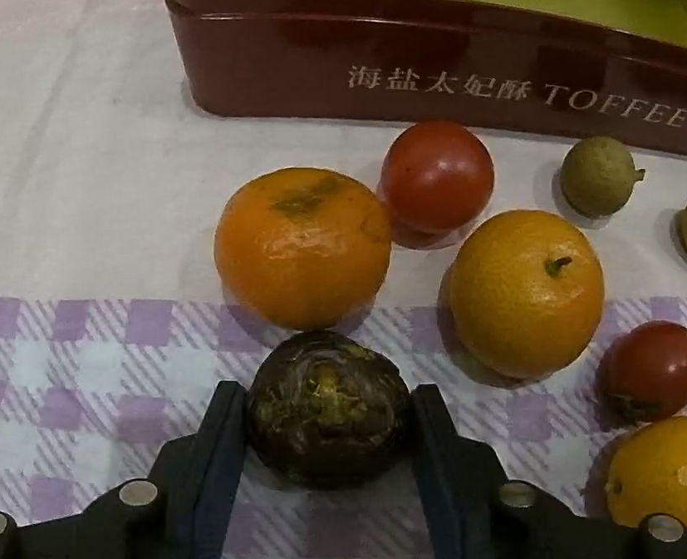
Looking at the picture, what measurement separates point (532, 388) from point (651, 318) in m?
0.048

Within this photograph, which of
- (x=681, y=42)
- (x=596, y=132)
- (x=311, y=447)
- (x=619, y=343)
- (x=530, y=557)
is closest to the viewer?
(x=530, y=557)

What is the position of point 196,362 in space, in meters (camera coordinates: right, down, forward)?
(-0.038, 0.022, 0.128)

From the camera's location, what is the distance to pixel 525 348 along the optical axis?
0.111m

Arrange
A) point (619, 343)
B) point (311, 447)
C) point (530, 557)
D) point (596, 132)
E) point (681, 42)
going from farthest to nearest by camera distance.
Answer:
1. point (681, 42)
2. point (596, 132)
3. point (619, 343)
4. point (311, 447)
5. point (530, 557)

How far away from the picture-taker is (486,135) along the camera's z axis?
0.517ft

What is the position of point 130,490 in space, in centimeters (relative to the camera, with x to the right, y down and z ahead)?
(-3.6, 3.6, 7.6)

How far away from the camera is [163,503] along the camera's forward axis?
0.248 ft

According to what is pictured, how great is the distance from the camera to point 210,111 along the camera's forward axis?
0.507 ft

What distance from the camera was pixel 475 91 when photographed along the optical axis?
0.137 m

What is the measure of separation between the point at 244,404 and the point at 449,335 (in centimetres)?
5.7

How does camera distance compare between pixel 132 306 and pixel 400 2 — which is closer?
pixel 400 2

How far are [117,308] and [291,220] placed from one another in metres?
0.062

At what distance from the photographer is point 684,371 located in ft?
0.360

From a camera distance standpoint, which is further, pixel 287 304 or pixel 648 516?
pixel 287 304

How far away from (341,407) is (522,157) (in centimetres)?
10.3

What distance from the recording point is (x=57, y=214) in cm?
14.2

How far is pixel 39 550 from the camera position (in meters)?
0.064

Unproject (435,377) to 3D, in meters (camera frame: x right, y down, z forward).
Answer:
(0.024, 0.025, 0.130)

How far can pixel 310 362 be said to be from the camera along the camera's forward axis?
0.348 feet

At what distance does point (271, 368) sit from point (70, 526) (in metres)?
0.054

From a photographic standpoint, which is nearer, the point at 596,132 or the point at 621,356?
the point at 621,356
